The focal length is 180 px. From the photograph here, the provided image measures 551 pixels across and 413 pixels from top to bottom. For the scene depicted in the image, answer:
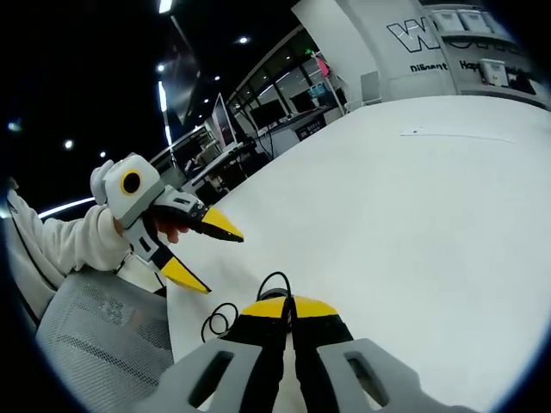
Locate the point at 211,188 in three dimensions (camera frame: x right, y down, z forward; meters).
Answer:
(-1.507, -0.491, 3.583)

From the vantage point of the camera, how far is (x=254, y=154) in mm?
893

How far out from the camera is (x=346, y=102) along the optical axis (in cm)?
208.5

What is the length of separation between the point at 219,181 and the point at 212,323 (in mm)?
3754

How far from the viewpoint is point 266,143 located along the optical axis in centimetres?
236.6

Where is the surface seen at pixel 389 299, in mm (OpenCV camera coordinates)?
(80, 67, 109)

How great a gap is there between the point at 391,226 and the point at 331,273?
78 millimetres

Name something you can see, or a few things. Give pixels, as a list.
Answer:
- black rubber ring (274, 282)

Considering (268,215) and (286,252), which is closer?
(286,252)

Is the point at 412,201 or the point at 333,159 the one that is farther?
the point at 333,159

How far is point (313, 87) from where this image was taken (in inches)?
88.44

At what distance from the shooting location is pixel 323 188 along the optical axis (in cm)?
30.1

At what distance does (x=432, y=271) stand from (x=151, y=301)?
0.400 m

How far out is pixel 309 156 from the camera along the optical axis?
1.647ft

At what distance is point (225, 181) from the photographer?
11.446 feet

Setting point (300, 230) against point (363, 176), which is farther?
point (363, 176)

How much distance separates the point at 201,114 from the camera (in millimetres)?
4065

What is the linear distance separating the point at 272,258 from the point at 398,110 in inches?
27.52
